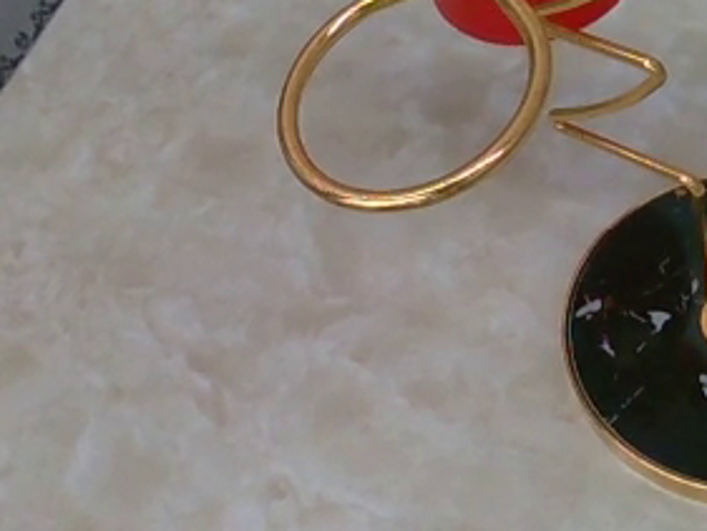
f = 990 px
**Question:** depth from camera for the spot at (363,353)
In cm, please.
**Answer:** 51.1 centimetres.

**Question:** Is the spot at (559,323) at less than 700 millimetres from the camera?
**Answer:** Yes.

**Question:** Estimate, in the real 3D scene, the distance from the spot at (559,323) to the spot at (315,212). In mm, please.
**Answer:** 159 millimetres.

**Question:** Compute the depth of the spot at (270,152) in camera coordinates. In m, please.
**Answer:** 0.604 metres.

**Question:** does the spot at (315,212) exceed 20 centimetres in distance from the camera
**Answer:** Yes.

